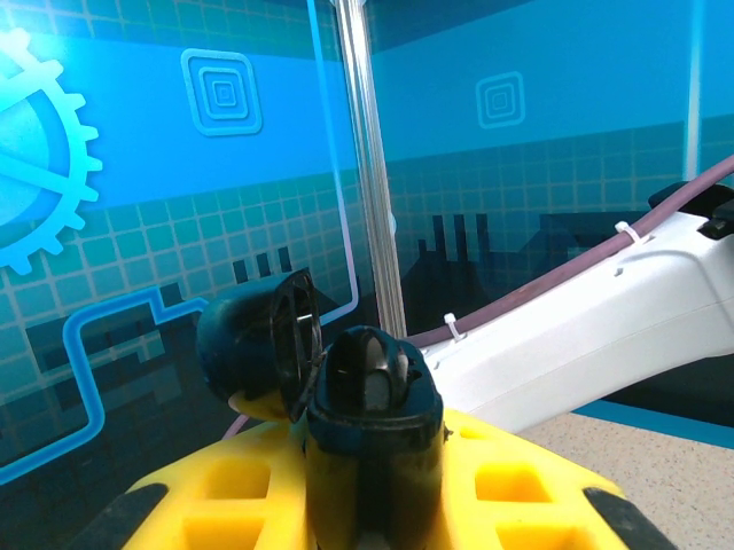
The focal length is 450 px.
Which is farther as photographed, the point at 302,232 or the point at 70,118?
the point at 302,232

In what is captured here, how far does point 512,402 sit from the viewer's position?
20.6 centimetres

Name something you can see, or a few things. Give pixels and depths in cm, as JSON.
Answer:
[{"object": "black charging case", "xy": [373, 440], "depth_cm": 5.7}]

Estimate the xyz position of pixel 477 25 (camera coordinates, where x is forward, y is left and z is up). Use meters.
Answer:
(0.672, -0.168, 0.378)

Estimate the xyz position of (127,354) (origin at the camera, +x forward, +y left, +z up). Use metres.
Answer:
(0.554, 0.299, -0.100)

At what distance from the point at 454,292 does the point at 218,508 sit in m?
0.793

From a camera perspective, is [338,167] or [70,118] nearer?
[70,118]

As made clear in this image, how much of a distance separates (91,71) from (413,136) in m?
0.493

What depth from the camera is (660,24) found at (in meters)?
0.537

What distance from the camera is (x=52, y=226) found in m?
0.489

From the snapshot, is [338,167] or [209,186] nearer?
[209,186]

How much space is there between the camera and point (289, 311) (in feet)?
0.252

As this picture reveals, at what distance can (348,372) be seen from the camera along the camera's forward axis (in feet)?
0.208

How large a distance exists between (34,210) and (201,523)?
54.7 cm

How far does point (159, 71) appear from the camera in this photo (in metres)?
0.571

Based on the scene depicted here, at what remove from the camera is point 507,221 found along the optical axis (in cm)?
72.9

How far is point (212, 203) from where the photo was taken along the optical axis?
2.082 ft

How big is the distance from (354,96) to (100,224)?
491mm
